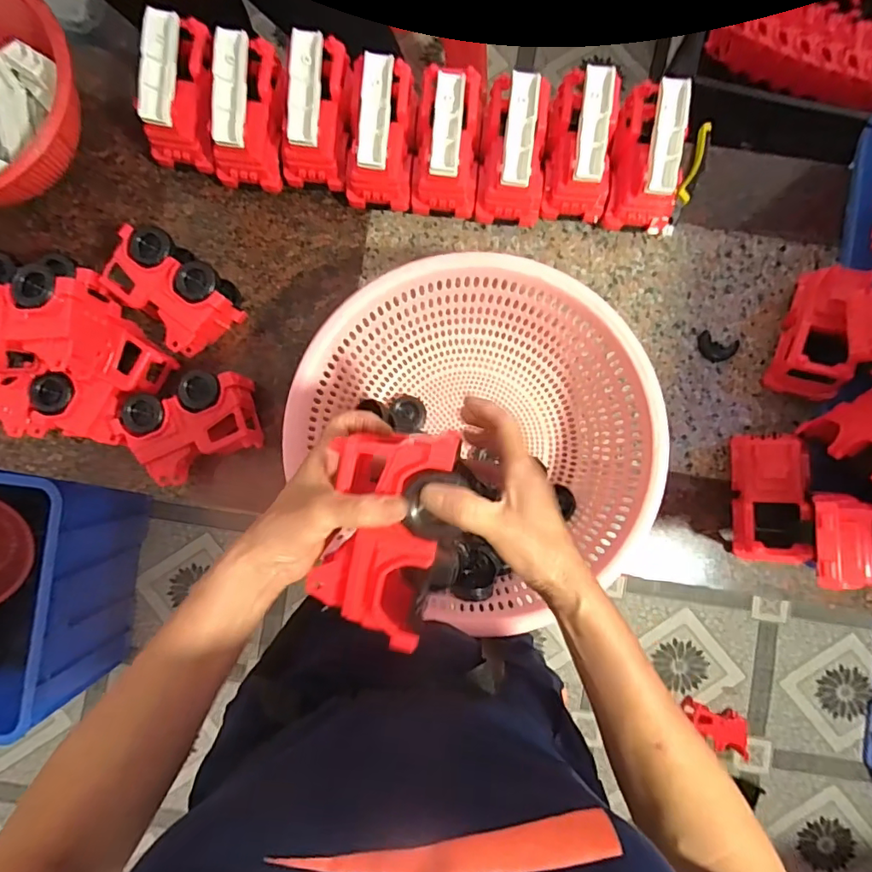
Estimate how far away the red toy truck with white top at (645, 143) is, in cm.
63.0
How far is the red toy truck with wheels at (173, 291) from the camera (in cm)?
64.8
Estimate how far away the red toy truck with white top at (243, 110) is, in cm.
63.7
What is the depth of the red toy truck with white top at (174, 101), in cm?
63.8
